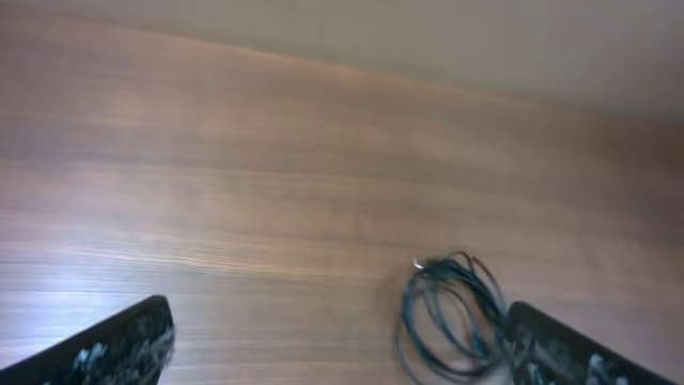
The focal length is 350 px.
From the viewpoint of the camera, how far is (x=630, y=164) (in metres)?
0.619

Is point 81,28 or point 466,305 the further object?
point 81,28

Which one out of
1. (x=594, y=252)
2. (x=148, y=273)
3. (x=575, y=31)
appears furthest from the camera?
(x=575, y=31)

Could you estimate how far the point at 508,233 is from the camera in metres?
0.480

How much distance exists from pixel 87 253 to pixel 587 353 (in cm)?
42.4

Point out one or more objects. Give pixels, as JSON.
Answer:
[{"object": "cables", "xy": [449, 314]}]

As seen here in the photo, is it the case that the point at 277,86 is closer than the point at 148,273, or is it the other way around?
the point at 148,273

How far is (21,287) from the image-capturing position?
12.83 inches

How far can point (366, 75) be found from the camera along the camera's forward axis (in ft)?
1.945

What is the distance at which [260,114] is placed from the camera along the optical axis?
498mm

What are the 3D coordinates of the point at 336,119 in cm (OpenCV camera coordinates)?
(-1.1, -11.2, 52.4)

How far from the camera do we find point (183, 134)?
1.488ft

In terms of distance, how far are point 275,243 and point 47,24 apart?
48.1cm

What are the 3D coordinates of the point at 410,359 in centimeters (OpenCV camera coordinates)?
(7.2, 17.6, 36.5)

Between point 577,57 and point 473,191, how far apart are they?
32.4 cm

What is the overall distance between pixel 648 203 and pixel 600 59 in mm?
259

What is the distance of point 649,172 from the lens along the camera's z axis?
24.34 inches

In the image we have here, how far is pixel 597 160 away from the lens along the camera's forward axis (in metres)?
0.605
